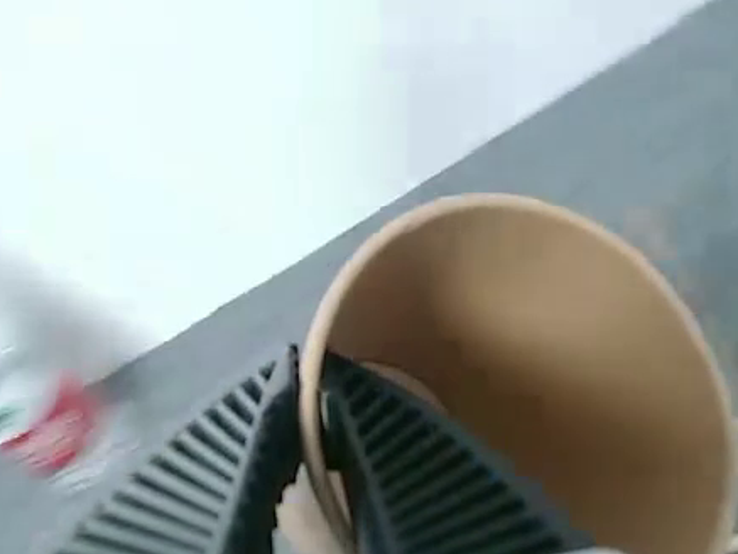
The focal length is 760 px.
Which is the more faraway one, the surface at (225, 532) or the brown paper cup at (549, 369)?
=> brown paper cup at (549, 369)
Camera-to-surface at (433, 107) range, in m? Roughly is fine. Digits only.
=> 0.51
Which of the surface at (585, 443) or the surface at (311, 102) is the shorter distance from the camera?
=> surface at (585, 443)
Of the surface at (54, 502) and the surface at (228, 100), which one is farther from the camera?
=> surface at (54, 502)
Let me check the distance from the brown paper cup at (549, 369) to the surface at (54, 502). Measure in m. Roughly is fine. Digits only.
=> 0.48
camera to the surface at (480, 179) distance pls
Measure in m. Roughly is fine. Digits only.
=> 0.54
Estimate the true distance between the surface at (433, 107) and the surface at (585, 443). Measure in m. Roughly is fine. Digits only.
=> 0.37
